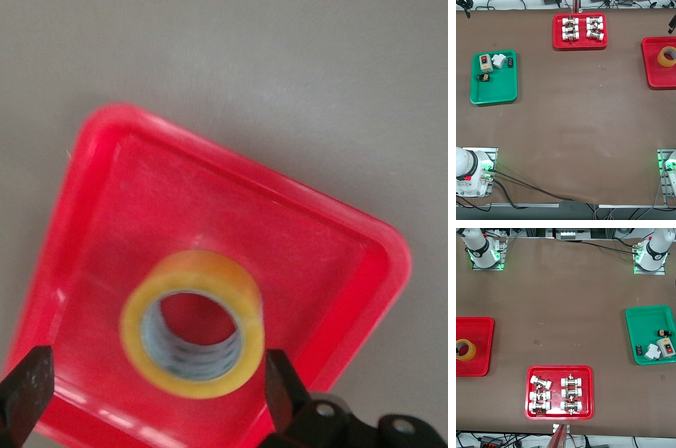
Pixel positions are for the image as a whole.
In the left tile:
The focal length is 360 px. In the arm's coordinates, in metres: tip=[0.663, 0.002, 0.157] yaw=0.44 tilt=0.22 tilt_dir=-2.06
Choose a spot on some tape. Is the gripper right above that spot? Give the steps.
Tape: pixel (193, 322)
Spot straight below the gripper: (196, 268)
Offset right in the image ≈ -0.010 m
Offset up in the image ≈ -0.070 m
Image right, in the arm's axes = (cos(yaw), sin(yaw)) = (cos(0.44), sin(0.44)) = (0.905, 0.426)
Image up, in the arm's axes = (-sin(yaw), cos(yaw)) = (-0.426, 0.905)
Move = offset right * image right + offset up * image up = -0.010 * (0.905, 0.426) + (-0.070) * (-0.426, 0.905) = (0.021, -0.068) m
Target = tip + move = (0.663, 0.002) + (0.021, -0.068) = (0.684, -0.066) m
Distance to move = sqrt(0.021^2 + (-0.068)^2) = 0.071 m
Lined up (within 0.02 m)? 0.071 >= 0.02, so no
